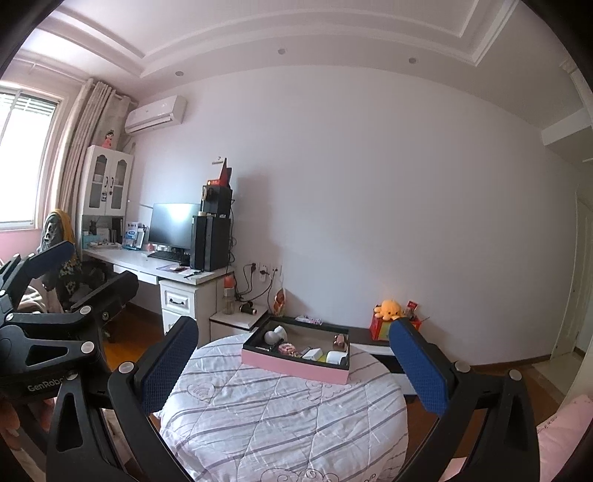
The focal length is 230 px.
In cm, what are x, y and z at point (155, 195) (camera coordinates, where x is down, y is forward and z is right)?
(-57.3, 189.6, -132.7)

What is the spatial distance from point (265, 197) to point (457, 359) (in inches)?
84.14

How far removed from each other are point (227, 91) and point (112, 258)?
179.3 cm

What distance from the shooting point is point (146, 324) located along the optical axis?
183.4 cm

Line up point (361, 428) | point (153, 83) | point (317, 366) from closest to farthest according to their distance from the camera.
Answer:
point (361, 428), point (317, 366), point (153, 83)

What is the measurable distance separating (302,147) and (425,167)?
3.146 ft

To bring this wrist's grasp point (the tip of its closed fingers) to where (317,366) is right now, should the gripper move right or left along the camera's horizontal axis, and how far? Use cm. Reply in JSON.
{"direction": "right", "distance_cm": 6.1}

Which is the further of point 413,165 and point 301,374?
point 413,165

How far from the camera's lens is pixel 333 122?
1.55 m

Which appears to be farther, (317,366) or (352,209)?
(352,209)

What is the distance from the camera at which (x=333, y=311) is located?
163.0 cm

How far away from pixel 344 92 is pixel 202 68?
136.6 centimetres

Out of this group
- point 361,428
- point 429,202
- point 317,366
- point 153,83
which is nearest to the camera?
point 361,428

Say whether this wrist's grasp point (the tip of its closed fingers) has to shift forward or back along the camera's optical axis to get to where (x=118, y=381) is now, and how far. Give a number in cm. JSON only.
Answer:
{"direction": "back", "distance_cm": 7.5}

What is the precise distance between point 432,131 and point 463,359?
1.97m

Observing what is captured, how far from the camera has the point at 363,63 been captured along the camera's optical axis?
137.1cm

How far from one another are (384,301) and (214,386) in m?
1.28

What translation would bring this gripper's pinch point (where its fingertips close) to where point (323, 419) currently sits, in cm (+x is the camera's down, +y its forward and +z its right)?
(29.4, 23.7, 6.3)

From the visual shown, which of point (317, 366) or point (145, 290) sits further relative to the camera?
point (145, 290)

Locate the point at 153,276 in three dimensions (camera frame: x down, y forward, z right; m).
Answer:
(0.142, 1.281, -0.890)

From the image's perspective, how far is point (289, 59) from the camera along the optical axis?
4.752 feet

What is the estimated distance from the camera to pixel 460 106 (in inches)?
50.60

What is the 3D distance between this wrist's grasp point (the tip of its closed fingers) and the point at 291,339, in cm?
63.7

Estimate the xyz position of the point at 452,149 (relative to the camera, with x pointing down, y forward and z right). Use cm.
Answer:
(-84.8, 136.6, 130.4)

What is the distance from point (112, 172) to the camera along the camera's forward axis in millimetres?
1712

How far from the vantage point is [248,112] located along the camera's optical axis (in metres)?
1.67

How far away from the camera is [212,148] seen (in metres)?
1.75
